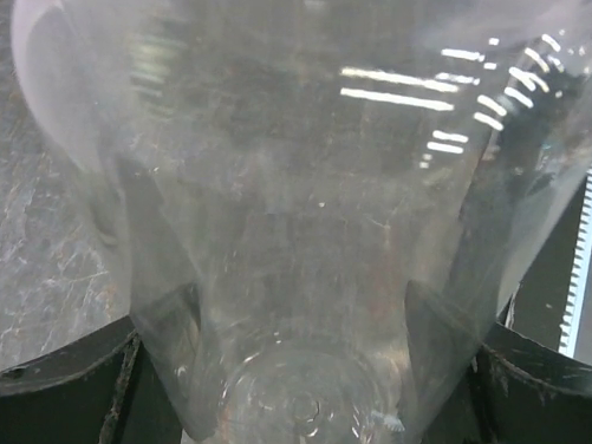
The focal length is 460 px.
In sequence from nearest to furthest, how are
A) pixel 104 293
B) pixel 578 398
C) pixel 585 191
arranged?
pixel 578 398
pixel 104 293
pixel 585 191

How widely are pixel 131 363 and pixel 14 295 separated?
46.2 centimetres

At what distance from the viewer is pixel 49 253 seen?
19.36 inches

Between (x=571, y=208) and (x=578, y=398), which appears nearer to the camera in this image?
(x=578, y=398)

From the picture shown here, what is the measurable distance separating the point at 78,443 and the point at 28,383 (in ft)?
0.038

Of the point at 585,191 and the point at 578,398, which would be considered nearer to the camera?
the point at 578,398

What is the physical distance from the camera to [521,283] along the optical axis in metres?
0.461

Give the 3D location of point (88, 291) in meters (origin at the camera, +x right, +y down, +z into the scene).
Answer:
(-0.210, 0.070, 0.473)

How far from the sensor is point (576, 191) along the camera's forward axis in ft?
1.663

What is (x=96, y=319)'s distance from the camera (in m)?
0.459

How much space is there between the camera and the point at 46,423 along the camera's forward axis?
5.8cm

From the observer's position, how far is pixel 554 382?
0.066 meters

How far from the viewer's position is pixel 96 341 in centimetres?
9.2

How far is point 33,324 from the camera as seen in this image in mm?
458

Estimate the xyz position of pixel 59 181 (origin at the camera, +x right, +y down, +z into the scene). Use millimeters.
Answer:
(-267, -46, 531)

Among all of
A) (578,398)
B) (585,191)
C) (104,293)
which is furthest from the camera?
(585,191)

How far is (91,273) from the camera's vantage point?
48.2 centimetres

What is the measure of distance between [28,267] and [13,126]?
0.192 meters

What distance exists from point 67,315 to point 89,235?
87 millimetres

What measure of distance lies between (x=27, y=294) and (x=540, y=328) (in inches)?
20.15

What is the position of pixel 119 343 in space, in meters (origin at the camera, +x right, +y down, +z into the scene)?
(-0.034, 0.024, 0.091)

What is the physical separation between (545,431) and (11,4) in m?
0.818
